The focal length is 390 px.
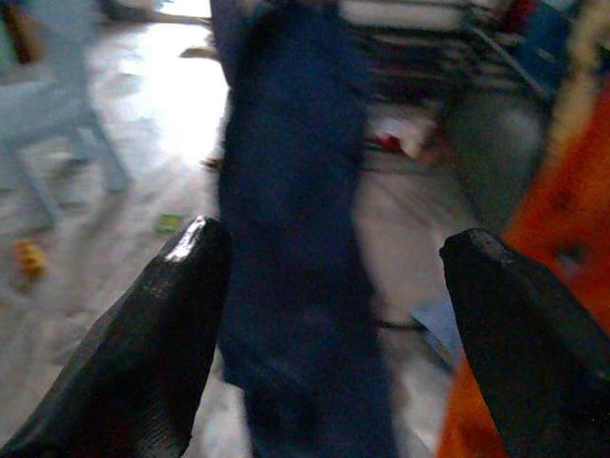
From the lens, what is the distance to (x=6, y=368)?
0.803m

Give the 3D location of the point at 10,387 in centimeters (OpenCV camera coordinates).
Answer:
(-61.0, 33.2, 78.4)

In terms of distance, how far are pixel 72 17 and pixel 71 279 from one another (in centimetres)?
64.0

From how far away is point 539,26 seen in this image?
869 millimetres

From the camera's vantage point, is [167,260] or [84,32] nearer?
[167,260]

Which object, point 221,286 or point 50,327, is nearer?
point 221,286

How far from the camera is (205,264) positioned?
8.0 centimetres

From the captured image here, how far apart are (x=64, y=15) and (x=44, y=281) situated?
2.171 ft

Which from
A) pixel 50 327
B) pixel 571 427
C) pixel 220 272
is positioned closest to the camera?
pixel 571 427

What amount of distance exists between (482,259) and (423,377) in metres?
0.831

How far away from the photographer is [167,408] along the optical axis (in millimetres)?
63

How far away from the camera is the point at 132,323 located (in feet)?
0.197

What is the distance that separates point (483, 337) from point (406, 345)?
2.747ft

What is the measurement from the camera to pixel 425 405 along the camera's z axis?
2.582ft

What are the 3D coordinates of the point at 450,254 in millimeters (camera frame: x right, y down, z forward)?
(37, 8, 100)

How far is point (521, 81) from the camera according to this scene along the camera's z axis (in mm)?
842

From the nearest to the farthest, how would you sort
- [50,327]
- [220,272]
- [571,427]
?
[571,427] → [220,272] → [50,327]

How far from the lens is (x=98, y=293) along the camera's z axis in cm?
91.5

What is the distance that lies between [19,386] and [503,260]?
39.46 inches

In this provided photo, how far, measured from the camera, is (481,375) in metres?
0.082

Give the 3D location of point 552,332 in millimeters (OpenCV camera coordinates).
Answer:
(39, 17, 62)

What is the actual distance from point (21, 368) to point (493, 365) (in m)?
1.006
